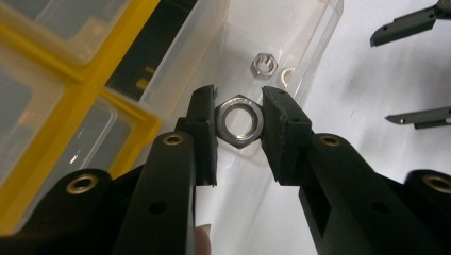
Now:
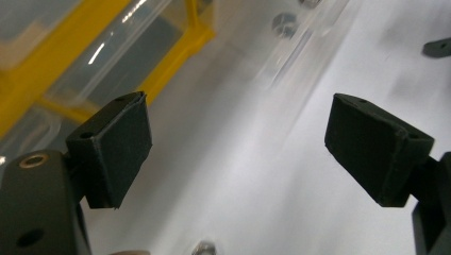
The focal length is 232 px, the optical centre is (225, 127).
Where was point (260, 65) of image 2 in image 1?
[221, 141]
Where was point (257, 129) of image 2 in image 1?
[226, 213]
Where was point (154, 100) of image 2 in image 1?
hidden
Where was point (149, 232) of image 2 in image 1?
out of view
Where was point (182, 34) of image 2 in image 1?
[130, 131]
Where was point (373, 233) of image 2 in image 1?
out of view
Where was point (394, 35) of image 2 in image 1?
[357, 85]
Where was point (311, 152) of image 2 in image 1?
[283, 229]
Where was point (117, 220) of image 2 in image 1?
out of view
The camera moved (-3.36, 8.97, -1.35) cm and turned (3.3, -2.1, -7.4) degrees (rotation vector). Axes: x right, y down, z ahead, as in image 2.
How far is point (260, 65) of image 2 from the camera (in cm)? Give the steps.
In image 1: (221, 141)
Lens distortion: small
With the camera's turn undone = (221, 141) rotated by (-3.3, 2.1, 7.4) degrees = (227, 154)
Shift in y = 154 - 65 = 89 px
Pixels from centre = 154 - 127 = 27 px
Depth = (focal length * move down - pixels from centre * move ahead) / shift = (232 * 8.97 - 27 * (-1.35)) / 89 = (2081.04 - (-36.45)) / 89 = 2117.49 / 89 = 23.8 cm
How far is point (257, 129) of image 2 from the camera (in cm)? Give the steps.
In image 1: (226, 213)
Lens distortion: small
With the camera's turn undone = (226, 213) rotated by (-3.3, 2.1, 7.4) degrees = (222, 228)
Shift in y = 228 - 129 = 99 px
Pixels from centre = 228 - 127 = 101 px
Depth = (focal length * move down - pixels from centre * move ahead) / shift = (232 * 8.97 - 101 * (-1.35)) / 99 = (2081.04 - (-136.35)) / 99 = 2217.39 / 99 = 22.4 cm
